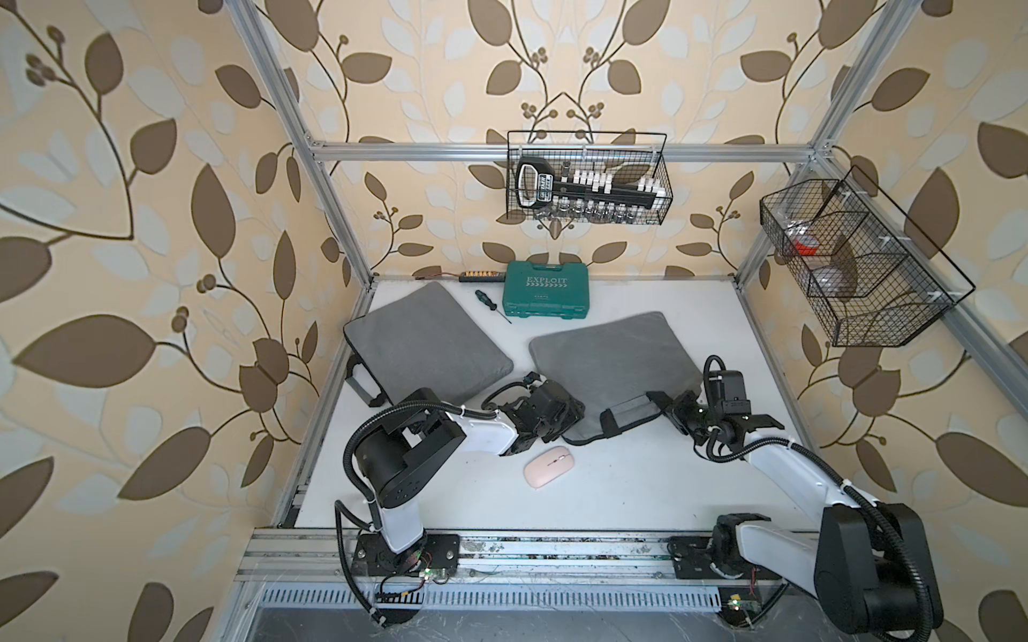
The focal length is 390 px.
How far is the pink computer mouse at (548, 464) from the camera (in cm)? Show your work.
Endpoints: (523, 476), (573, 451)
Actual size: about 12.2 cm
Apparent size = sqrt((573 - 523)^2 + (476 - 451)^2) = 56 px
Depth = focal length * actual size / apparent size = 390 * 12.2 / 56 = 85.0 cm
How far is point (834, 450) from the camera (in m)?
0.903
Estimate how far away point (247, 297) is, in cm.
76.4
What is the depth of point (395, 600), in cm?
73.8
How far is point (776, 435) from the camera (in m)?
0.595
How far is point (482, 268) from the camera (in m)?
1.222
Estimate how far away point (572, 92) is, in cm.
85.3
